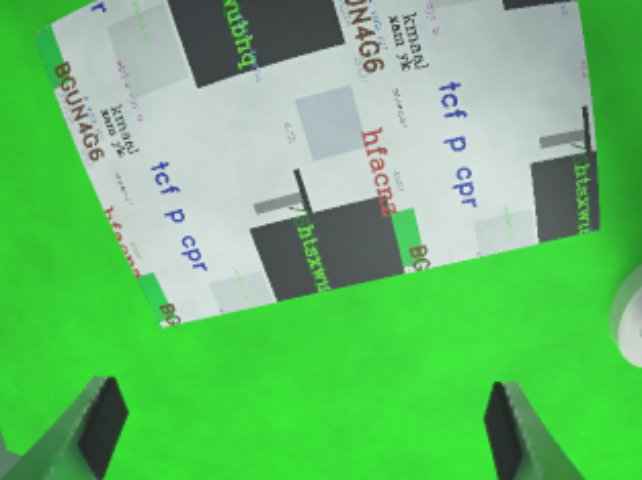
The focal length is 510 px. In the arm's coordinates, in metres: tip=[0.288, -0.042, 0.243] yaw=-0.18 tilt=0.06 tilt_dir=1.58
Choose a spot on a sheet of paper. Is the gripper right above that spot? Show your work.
Sheet of paper: pixel (337, 101)
Spot straight below the gripper: (330, 159)
Offset right in the image ≈ 0.004 m
Offset up in the image ≈ 0.033 m
Image right, in the arm's axes = (cos(yaw), sin(yaw)) = (cos(-0.18), sin(-0.18)) = (0.984, -0.179)
Image up, in the arm's axes = (-sin(yaw), cos(yaw)) = (0.179, 0.984)
Move = offset right × image right + offset up × image up = 0.004 × (0.984, -0.179) + 0.033 × (0.179, 0.984) = (0.010, 0.032) m
Goal = tip + move = (0.288, -0.042) + (0.010, 0.032) = (0.298, -0.010) m
Length of the move = √(0.010² + 0.032²) = 0.034 m
Lined up (within 0.02 m)? 0.034 ≥ 0.02, so no
